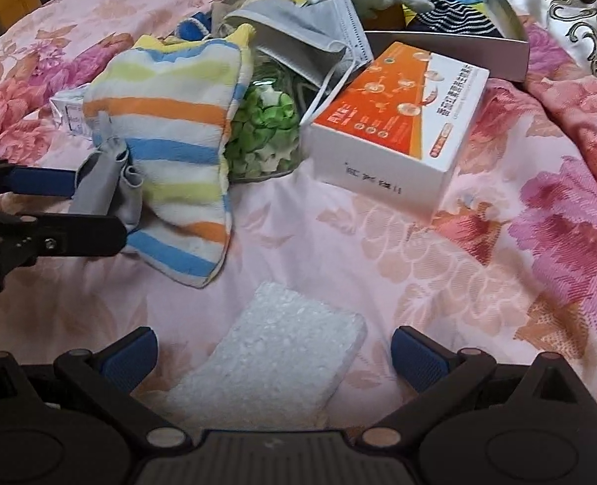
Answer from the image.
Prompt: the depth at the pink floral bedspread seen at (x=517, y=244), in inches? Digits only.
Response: 6.0

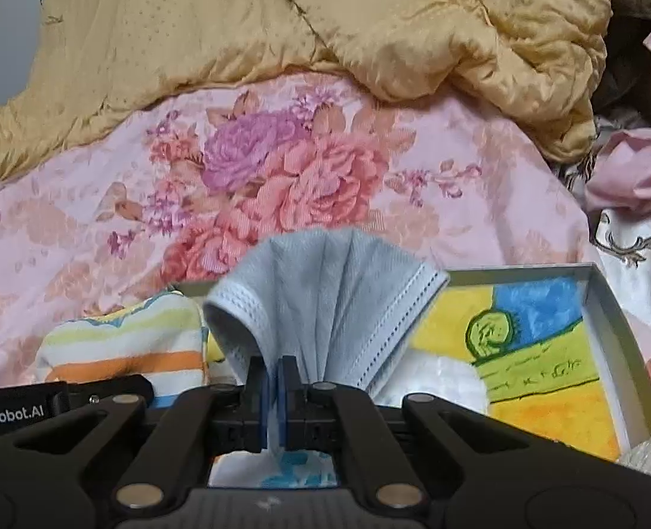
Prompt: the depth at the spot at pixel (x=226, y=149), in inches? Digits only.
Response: 20.6

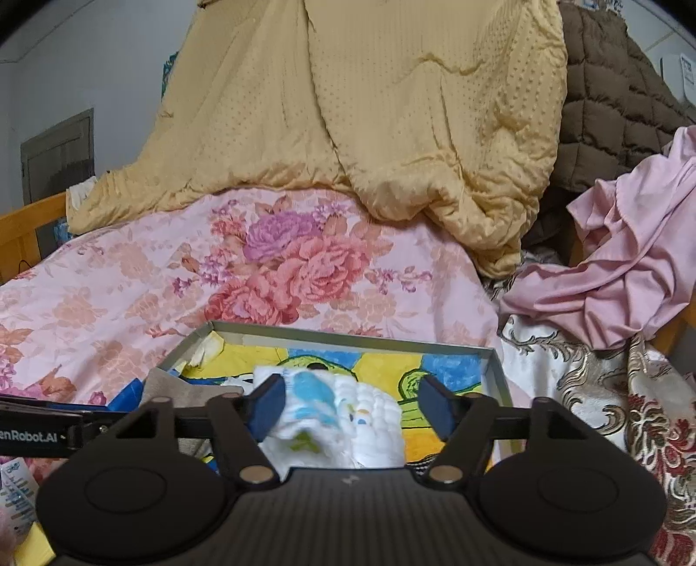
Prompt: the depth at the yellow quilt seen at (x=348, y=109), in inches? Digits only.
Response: 25.7

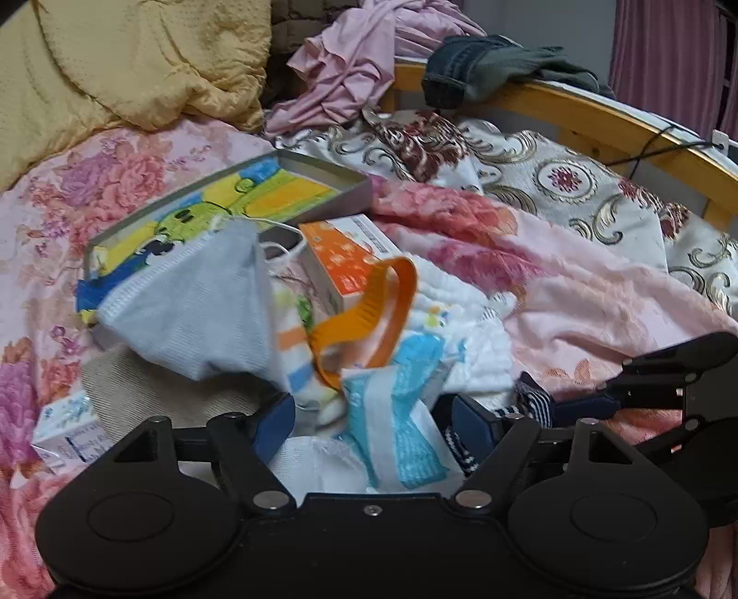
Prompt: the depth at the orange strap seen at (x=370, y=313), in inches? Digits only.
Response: 9.2

